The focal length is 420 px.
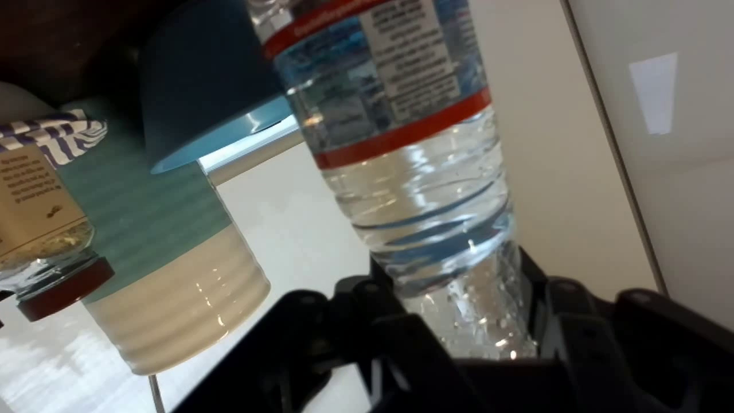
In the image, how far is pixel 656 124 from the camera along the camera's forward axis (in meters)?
1.082

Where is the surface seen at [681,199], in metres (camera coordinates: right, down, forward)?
(0.863, -0.027, 1.167)

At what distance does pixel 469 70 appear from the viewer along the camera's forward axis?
0.111 meters

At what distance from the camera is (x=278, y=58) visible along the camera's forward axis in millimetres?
113

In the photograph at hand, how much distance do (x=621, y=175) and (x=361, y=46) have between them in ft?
4.499

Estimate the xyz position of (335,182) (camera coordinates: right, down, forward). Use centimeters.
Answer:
(-1.0, -0.8, 12.6)

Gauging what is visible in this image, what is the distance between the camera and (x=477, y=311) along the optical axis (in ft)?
0.444

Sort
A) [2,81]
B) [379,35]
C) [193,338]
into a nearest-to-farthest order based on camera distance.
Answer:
[379,35] → [2,81] → [193,338]

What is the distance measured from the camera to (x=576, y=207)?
52.08 inches

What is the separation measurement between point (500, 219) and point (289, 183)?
1.009 m

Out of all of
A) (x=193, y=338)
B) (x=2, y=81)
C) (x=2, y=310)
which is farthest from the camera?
(x=2, y=310)

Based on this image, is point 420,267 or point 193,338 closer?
point 420,267

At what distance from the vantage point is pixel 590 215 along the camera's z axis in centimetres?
132.5

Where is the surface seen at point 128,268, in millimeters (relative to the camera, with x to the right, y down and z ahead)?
(-168, 41, 293)

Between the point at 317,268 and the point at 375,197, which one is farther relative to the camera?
the point at 317,268

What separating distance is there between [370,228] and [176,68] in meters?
0.155

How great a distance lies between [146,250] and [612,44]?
45.34 inches

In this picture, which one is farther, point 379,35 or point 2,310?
point 2,310

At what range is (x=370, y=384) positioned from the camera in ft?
0.368

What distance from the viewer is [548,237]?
138.6 cm

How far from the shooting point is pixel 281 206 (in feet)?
3.566

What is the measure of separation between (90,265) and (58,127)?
80 mm
